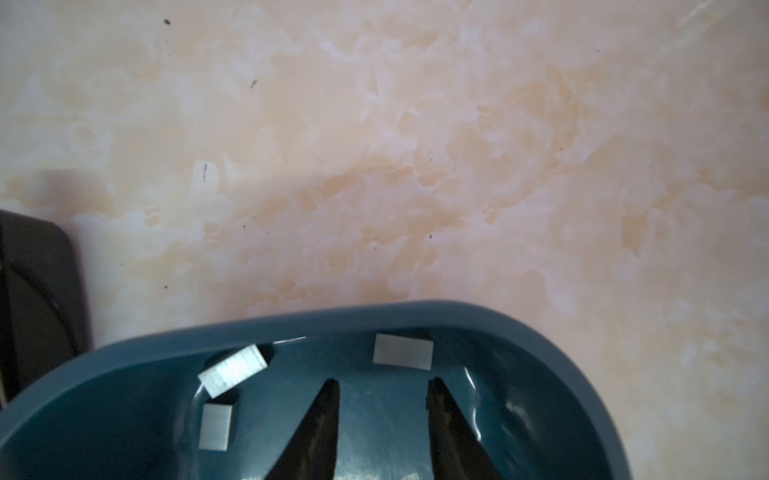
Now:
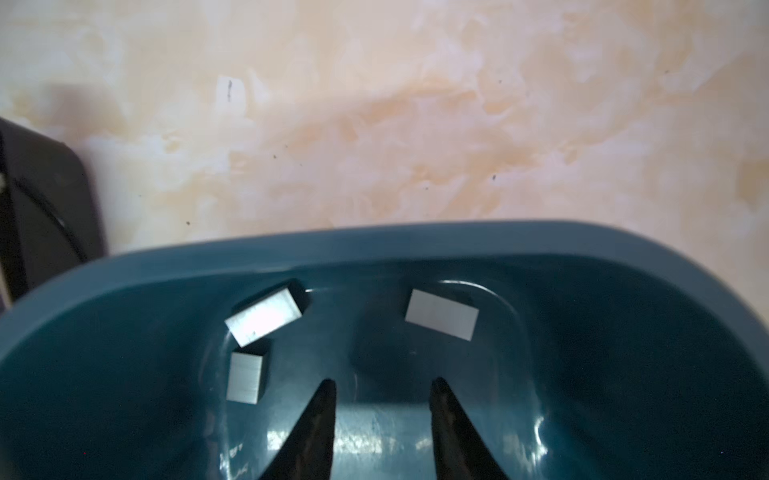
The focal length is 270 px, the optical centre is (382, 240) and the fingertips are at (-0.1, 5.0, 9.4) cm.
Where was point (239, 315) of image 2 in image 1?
[211, 369]
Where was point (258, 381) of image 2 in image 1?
[228, 428]
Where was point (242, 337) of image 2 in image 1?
[213, 389]
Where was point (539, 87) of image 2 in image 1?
[462, 163]
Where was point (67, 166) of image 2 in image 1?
[55, 243]
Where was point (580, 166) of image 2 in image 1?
[499, 225]
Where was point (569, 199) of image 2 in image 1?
[492, 251]
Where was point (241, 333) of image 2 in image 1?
[213, 386]
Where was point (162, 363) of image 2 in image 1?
[139, 420]
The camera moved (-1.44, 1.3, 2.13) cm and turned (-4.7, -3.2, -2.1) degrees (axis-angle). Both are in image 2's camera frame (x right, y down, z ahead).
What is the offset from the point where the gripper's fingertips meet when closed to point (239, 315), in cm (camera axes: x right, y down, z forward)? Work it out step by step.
Same point in image 1: (211, 369)
Lens distortion: small, but non-square pixels can throw off triangulation
Depth ≈ 10.2 cm
Right of the camera = (x - centre x) × depth / focal length = (239 - 382) × 10.2 / 270 = -5.4 cm
Down from the camera = (y - centre y) × depth / focal length = (315 - 240) × 10.2 / 270 = 2.8 cm
From the fingertips = (right, down, depth) - fingertips = (-5.4, 2.8, 10.2) - (-0.1, 5.0, 9.4) = (-5.3, -2.2, 0.8) cm
Between the fingers? no
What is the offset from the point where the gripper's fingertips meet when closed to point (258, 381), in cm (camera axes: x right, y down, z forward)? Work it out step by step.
Same point in image 1: (228, 428)
Lens distortion: small
Corrected for the turn = (228, 428) rotated by (4.7, 3.2, 2.1) degrees = (249, 387)
Disparity in x = 249 - 258 = -9 px, too small to triangulate
Depth ≈ 10.5 cm
Right of the camera ≈ -4.8 cm
Down from the camera ≈ 5.1 cm
From the fingertips = (right, down, depth) - fingertips = (-4.8, 5.1, 10.5) - (-0.1, 5.0, 9.4) = (-4.7, 0.1, 1.1) cm
Between the fingers? maybe
